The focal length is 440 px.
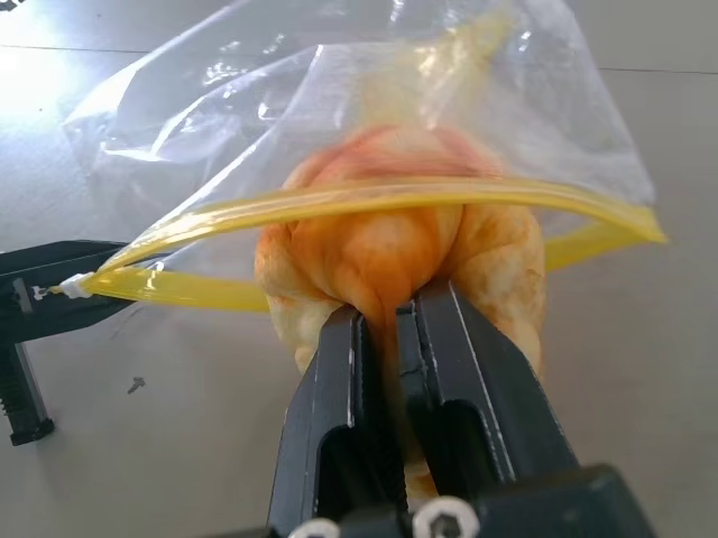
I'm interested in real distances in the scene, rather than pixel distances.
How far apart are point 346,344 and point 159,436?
4.48 inches

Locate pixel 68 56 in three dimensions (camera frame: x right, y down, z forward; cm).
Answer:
(-21.1, -15.8, 32.3)

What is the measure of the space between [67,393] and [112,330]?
29mm

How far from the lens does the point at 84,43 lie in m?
0.332

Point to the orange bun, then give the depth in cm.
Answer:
[393, 251], 8.2 cm

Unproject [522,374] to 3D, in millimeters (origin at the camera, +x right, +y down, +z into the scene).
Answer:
(24, 15, 62)

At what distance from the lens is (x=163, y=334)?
0.586ft

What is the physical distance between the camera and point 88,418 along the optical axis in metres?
0.162

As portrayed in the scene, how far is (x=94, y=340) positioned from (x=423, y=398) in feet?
0.548

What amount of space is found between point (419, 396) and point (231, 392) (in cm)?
11.4

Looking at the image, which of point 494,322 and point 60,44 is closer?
point 494,322

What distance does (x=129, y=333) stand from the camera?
7.13 inches

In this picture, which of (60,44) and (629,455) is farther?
(60,44)

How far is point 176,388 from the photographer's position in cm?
16.4

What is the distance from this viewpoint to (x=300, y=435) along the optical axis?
0.064 metres

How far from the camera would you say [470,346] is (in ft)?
0.215

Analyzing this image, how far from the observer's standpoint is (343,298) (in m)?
0.086

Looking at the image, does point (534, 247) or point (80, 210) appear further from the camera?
point (80, 210)
